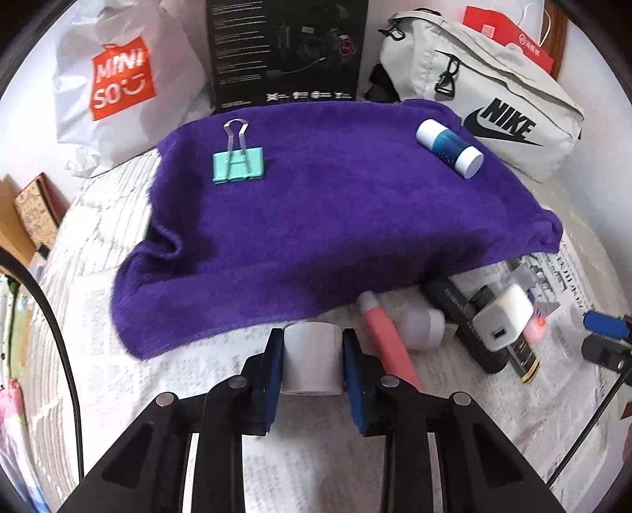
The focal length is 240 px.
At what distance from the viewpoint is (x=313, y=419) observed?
10.6cm

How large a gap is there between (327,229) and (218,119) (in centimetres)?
17.3

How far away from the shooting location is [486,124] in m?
0.224

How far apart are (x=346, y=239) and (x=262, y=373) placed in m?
0.104

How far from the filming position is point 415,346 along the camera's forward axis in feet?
0.380

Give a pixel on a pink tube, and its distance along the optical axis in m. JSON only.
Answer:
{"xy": [389, 343], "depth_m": 0.113}

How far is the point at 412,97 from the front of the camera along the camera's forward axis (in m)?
0.264

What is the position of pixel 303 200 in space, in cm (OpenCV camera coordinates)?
(-0.7, -5.5, 17.5)

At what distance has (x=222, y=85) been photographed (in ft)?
0.782

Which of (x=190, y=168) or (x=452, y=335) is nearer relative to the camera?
(x=452, y=335)

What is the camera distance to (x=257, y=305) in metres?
0.116

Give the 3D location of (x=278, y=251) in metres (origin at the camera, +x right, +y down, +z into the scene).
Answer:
(-0.021, -0.014, 0.152)

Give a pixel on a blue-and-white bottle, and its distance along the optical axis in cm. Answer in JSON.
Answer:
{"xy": [449, 148], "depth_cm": 19.8}

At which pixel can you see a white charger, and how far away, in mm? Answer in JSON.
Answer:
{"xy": [506, 320], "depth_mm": 96}

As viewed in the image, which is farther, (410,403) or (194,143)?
(194,143)

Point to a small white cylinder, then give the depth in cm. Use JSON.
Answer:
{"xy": [313, 355], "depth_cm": 9.8}

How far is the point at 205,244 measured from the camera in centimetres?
15.3

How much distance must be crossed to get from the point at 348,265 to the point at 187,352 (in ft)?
0.332

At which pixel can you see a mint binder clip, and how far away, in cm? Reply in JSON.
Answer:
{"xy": [238, 160], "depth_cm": 18.0}

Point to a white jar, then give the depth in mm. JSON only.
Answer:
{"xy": [425, 330], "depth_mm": 113}

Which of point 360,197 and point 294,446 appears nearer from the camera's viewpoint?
point 294,446

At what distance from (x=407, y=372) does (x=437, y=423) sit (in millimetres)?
43

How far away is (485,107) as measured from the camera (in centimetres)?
20.6
